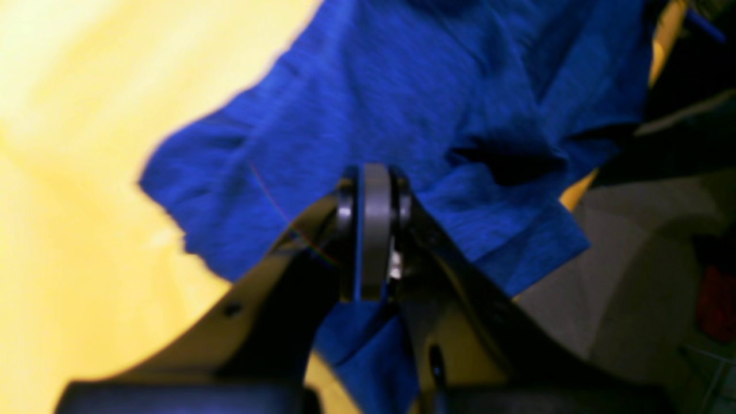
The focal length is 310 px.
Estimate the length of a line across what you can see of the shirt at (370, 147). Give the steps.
Actual size ≈ 25.8 cm
Edges: (158, 147), (617, 147)
Apparent size = 617 − 158 = 459 px
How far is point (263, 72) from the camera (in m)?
0.159
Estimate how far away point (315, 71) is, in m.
0.144
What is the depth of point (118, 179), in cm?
15.0
